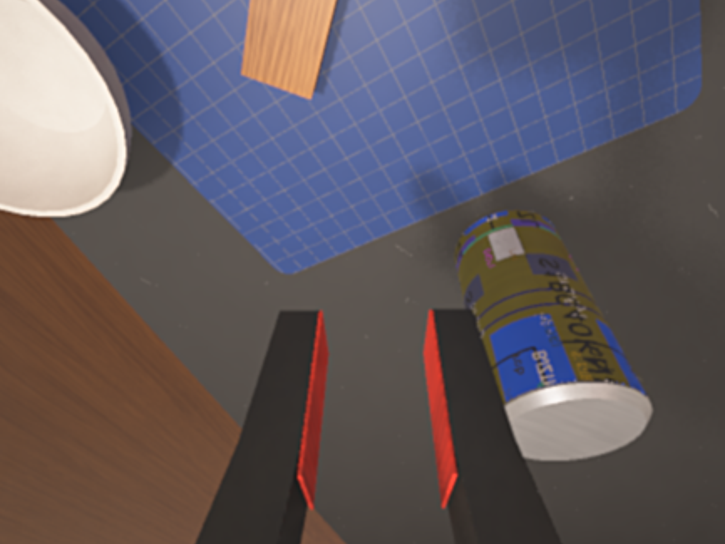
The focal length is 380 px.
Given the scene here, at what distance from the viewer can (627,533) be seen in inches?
27.05

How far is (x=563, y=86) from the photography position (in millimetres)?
178

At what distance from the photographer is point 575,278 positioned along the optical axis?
0.621 ft

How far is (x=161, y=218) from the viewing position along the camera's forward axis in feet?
0.82

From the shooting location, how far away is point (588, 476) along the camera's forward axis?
0.52 metres

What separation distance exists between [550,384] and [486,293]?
58 mm

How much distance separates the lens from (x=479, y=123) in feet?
0.63

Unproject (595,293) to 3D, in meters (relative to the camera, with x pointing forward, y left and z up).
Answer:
(0.279, -0.172, -0.014)

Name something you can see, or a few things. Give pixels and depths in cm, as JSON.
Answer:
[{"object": "can", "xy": [548, 340], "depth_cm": 16.1}]

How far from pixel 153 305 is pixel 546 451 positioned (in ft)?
0.94

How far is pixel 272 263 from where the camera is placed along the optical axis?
27.2 centimetres

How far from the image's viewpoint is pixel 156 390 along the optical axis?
5.976 feet

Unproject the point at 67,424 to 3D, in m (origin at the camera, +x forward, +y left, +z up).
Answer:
(2.102, 1.507, -0.763)
